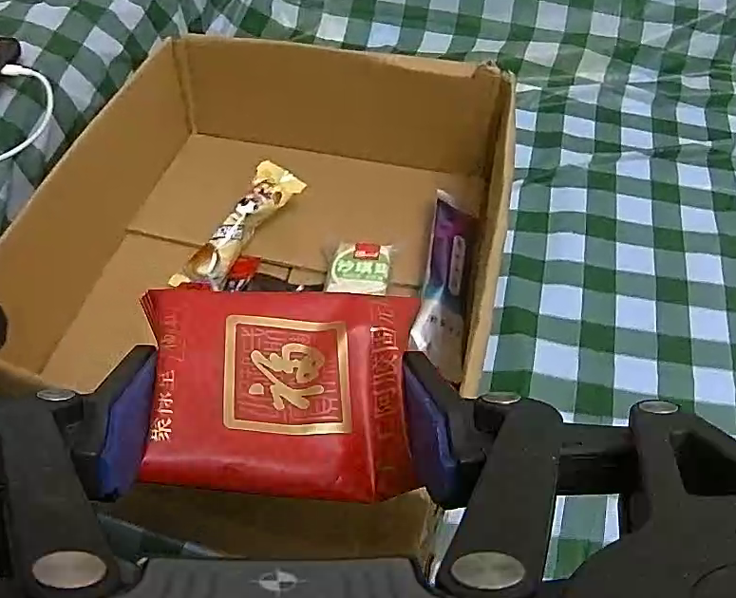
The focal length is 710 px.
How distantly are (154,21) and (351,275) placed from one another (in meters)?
0.343

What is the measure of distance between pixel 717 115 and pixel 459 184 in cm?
31.9

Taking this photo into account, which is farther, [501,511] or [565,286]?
[565,286]

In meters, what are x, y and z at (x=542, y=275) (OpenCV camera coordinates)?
(0.133, -0.015, 0.533)

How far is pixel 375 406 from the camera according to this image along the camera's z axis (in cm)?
12.9

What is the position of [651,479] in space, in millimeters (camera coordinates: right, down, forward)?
(34, 22, 78)

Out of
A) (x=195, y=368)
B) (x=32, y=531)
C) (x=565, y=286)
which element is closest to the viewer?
(x=32, y=531)

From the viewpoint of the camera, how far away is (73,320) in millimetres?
461

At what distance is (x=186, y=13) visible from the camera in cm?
66.1

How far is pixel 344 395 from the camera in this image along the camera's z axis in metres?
0.129

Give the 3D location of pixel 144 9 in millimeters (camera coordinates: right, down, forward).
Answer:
(-206, -268, 600)

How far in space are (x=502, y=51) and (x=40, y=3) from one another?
1.517 ft

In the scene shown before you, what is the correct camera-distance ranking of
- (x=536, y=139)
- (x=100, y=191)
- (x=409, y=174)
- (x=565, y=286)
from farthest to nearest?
(x=536, y=139)
(x=409, y=174)
(x=565, y=286)
(x=100, y=191)

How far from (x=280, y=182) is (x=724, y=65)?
504mm

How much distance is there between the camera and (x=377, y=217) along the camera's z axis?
534 millimetres

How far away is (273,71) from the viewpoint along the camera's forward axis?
1.767 ft

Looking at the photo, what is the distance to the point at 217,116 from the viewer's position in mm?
582

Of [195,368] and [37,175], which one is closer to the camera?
[195,368]

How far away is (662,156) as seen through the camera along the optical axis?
0.614m

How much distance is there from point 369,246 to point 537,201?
187mm

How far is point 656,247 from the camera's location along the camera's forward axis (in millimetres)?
547

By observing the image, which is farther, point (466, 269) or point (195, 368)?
point (466, 269)
